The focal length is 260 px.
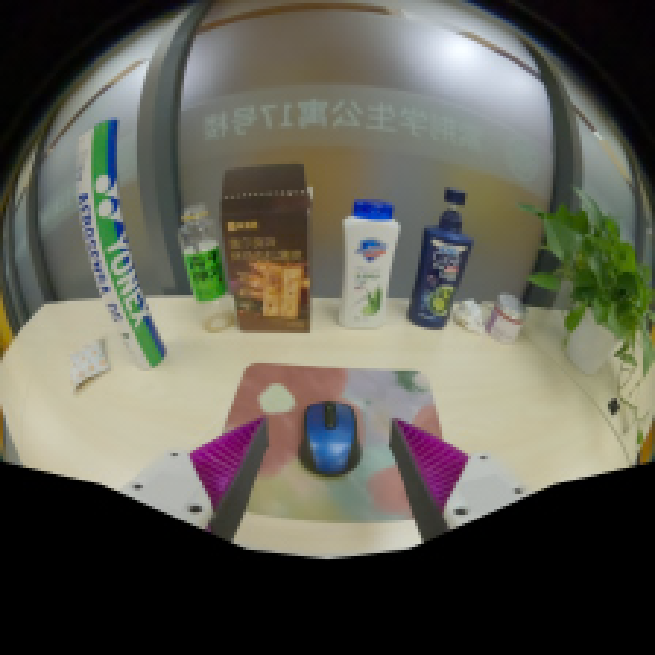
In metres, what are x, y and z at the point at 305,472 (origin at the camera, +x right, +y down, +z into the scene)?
(-0.023, 0.149, 0.231)

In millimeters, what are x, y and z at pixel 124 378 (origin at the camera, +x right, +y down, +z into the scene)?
(-333, 85, 310)

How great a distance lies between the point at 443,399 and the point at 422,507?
258mm

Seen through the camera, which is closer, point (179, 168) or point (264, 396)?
point (264, 396)

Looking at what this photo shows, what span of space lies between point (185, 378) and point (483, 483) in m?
0.371

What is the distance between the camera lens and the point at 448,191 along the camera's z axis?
0.297 m

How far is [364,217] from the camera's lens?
31.7 cm

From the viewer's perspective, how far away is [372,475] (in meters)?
0.229

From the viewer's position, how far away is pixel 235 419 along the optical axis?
0.912 ft

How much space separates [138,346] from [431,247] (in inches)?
18.23

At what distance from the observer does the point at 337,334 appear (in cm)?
41.2

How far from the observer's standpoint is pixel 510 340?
1.274ft

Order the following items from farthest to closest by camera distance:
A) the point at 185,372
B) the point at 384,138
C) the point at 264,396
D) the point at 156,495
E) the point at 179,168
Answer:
the point at 179,168
the point at 384,138
the point at 185,372
the point at 264,396
the point at 156,495

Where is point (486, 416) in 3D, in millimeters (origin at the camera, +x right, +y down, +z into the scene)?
(214, 121, 280)

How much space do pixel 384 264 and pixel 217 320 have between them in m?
0.278

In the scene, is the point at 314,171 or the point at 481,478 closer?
the point at 481,478

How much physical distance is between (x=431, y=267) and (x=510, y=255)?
0.364 m

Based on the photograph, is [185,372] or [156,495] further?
[185,372]

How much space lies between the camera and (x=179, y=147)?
386 millimetres

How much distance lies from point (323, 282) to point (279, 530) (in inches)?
20.44

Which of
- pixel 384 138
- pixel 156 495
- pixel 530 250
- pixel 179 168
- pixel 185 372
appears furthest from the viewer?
pixel 530 250

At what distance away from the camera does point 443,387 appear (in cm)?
32.4

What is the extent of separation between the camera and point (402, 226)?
509 mm
